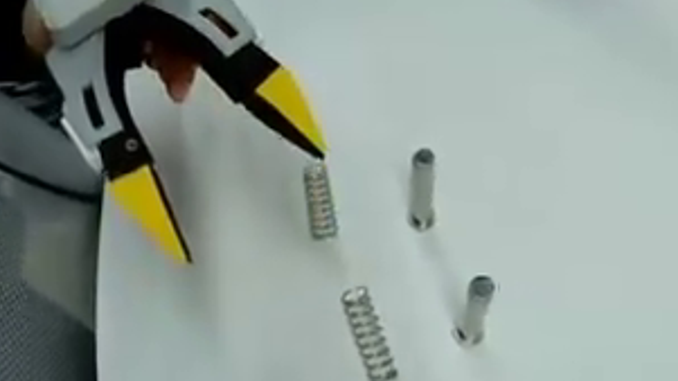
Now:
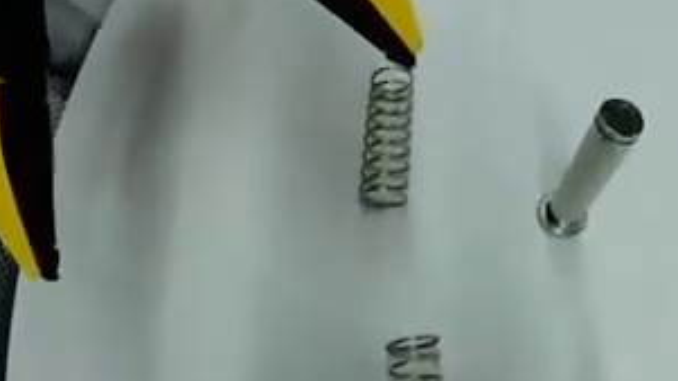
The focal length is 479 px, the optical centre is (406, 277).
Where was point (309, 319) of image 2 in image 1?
[298, 300]
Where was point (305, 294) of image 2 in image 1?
[293, 288]
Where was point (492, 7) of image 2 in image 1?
[362, 112]
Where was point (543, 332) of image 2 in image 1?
[423, 277]
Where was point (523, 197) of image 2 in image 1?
[398, 214]
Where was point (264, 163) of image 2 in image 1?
[253, 228]
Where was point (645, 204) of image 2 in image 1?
[468, 200]
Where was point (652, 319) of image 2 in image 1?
[484, 257]
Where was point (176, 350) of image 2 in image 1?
[226, 336]
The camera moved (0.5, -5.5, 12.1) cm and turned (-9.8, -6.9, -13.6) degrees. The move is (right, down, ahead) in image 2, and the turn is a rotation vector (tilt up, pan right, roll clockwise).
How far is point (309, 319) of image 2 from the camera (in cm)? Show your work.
Match in image 1: (298, 300)
Lens distortion: small
Corrected for the turn = (298, 300) rotated by (9.8, 6.9, 13.6) degrees = (363, 200)
Parallax in y = 200 - 319 = -119 px
Pixels from centre = 200 - 277 = -77 px
Depth = (focal length * move down - pixels from centre * move ahead) / parallax = (479 * (-5.5) - (-77) * 12.1) / (-119) = (-2634.5 - (-931.7)) / (-119) = -1702.8 / (-119) = 14.3 cm
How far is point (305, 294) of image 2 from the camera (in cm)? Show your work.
Match in image 1: (293, 288)
Lens distortion: small
Corrected for the turn = (293, 288) rotated by (9.8, 6.9, 13.6) degrees = (361, 187)
Parallax in y = 187 - 294 = -107 px
Pixels from centre = 187 - 277 = -90 px
Depth = (focal length * move down - pixels from centre * move ahead) / parallax = (479 * (-5.5) - (-90) * 12.1) / (-107) = (-2634.5 - (-1089)) / (-107) = -1545.5 / (-107) = 14.4 cm
